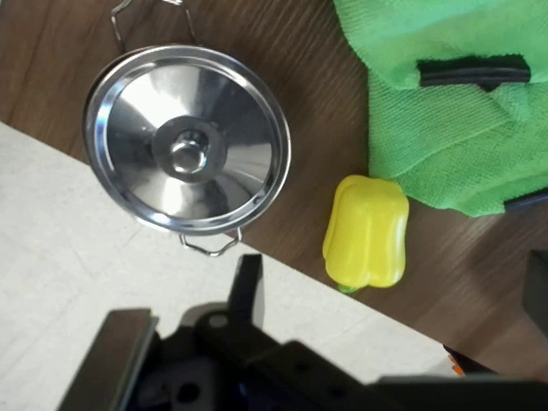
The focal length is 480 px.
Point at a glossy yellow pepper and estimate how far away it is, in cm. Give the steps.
Location: (366, 232)
Opposite edges: (361, 287), (370, 178)
Apparent size = √((370 - 361)² + (287 - 178)²) = 109 px
Real size ≈ 6.0 cm
Depth = focal length · real size / apparent size = 480 · 6.0 / 109 = 26.4 cm
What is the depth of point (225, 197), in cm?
24.4
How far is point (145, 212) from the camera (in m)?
0.249
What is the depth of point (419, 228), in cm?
29.2
